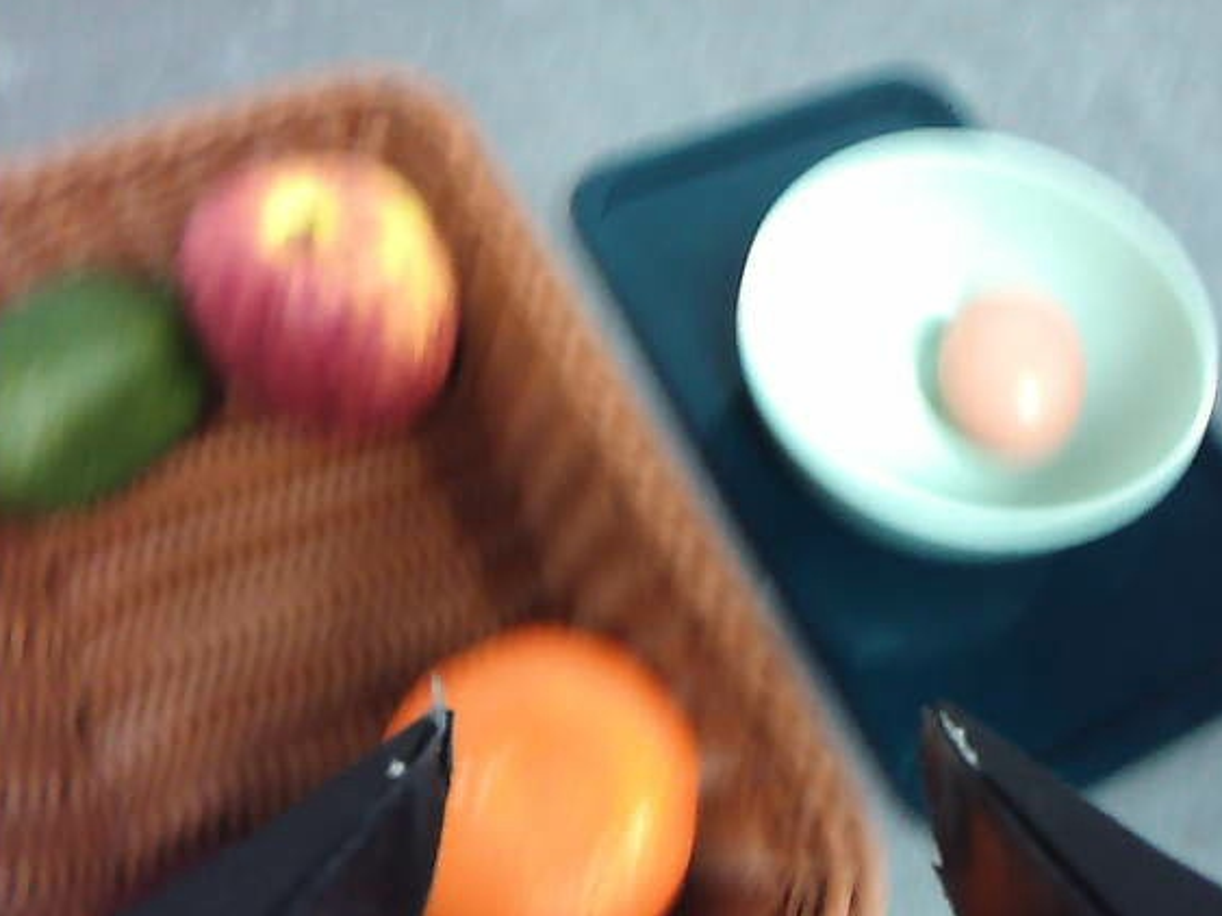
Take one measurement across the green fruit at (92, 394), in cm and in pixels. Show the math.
Actual span ≈ 6.0 cm
Edge pixels: (84, 272), (99, 495)
Span in pixels = √((99 - 84)² + (495 - 272)²) = 224 px
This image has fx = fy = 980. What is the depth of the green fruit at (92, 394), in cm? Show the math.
Depth = focal length × actual span / span in pixels = 980 × 6.0 / 224 = 26.2 cm
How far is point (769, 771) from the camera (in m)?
0.230
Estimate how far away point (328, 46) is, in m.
0.397
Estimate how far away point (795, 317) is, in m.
0.319
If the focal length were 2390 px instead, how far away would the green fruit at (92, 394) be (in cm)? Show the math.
Depth = focal length × actual span / span in pixels = 2390 × 6.0 / 224 = 64.0 cm
